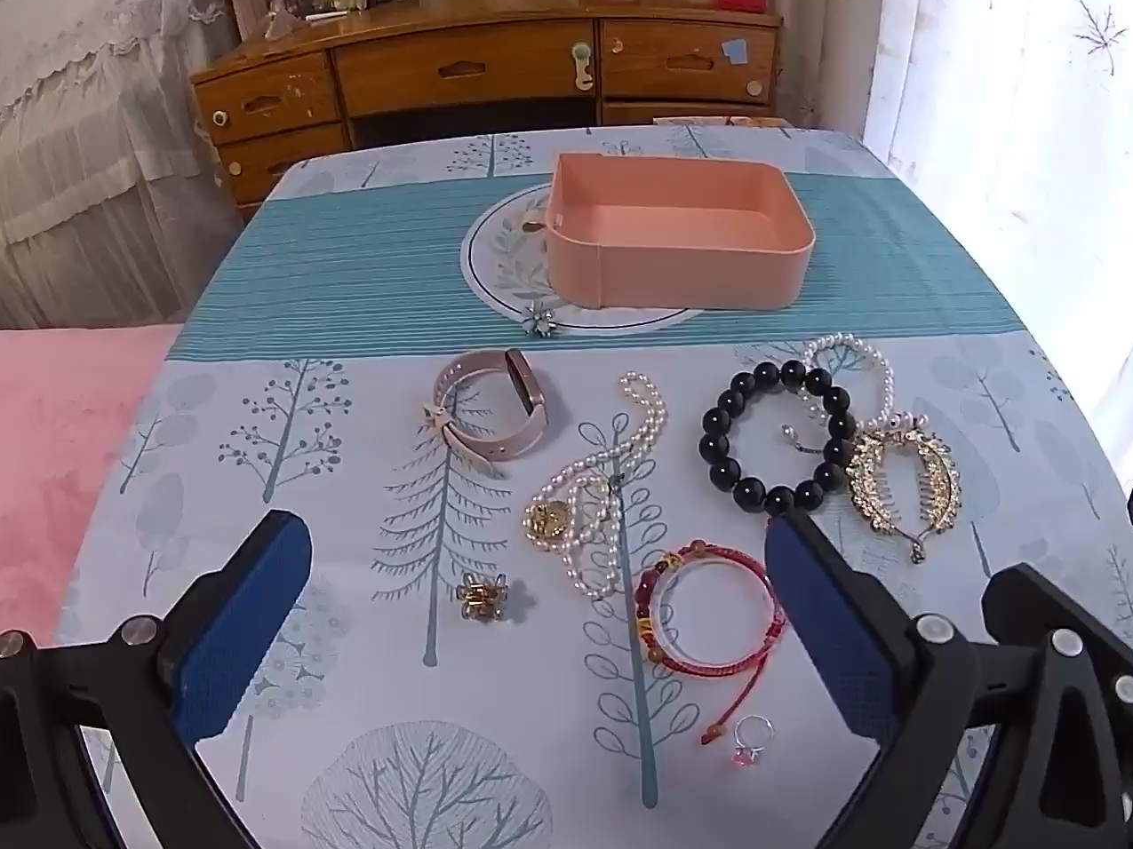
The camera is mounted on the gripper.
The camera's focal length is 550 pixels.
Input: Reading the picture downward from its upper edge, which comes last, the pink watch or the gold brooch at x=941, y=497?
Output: the gold brooch
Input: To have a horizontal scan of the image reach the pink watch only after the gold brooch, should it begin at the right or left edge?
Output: right
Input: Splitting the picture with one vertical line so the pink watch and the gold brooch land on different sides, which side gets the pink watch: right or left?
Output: left
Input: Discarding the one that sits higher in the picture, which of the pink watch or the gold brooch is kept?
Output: the gold brooch
